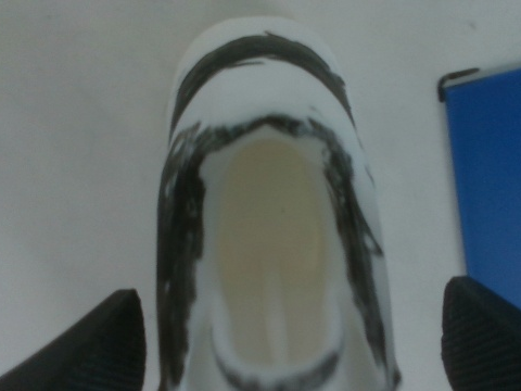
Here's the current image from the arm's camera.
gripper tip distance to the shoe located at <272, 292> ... 0.9 inches
